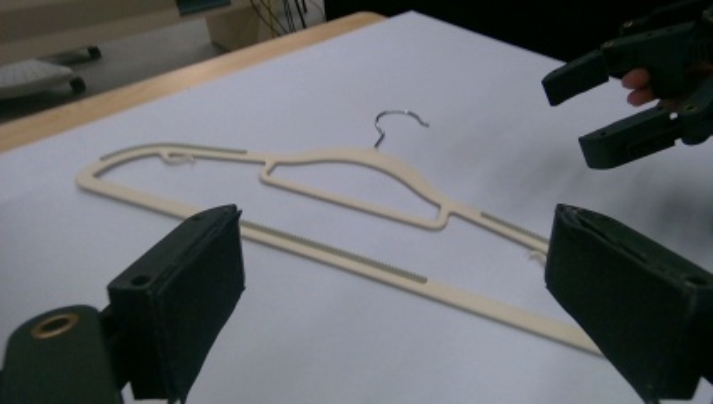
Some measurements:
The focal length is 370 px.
In camera coordinates, point (273, 312) has a depth of 8.5 inches.
Along the camera's viewing axis, point (46, 191) is 11.1 inches out.
The camera sees point (101, 182) at a depth of 11.3 inches.
